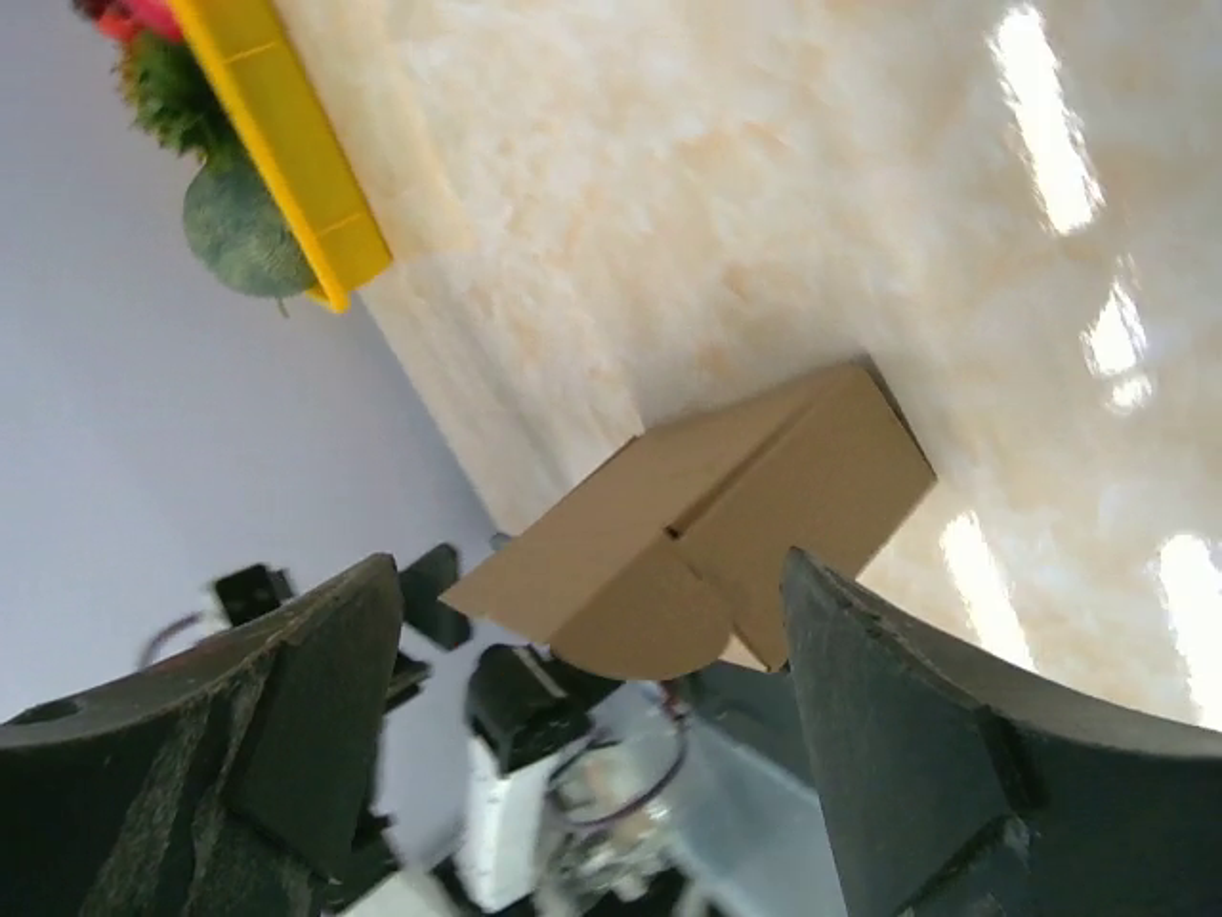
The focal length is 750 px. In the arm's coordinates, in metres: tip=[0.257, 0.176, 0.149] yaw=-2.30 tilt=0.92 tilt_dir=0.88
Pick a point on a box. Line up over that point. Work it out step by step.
Box: pixel (646, 577)
Where the gripper would land: (992, 303)
Offset right in the picture ~ -0.015 m
Offset up in the picture ~ -0.058 m
Picture right, in the arm's axes = (cos(yaw), sin(yaw)) = (cos(-2.30), sin(-2.30)) = (-0.666, -0.746)
Picture up, in the arm's axes = (-sin(yaw), cos(yaw)) = (0.746, -0.666)
Move = offset right * picture right + offset up * picture up = -0.015 * (-0.666, -0.746) + (-0.058) * (0.746, -0.666) = (-0.033, 0.050) m
New position = tip + move = (0.257, 0.176) + (-0.033, 0.050) = (0.224, 0.226) m
Length of the move = sqrt((-0.033)**2 + 0.050**2) = 0.060 m
Already lined up (within 0.02 m)? 0.060 >= 0.02, so no
